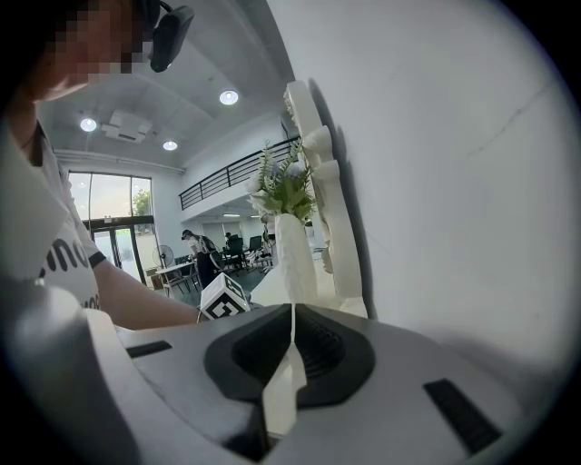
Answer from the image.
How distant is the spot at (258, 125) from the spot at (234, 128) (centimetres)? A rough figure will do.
99 cm
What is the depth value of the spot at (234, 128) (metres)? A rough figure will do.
4.17 m
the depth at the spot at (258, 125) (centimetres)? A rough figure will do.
402 cm
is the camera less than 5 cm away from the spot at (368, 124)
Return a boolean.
false
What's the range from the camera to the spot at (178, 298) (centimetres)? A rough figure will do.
247 cm
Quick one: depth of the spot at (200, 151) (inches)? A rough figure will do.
183 in
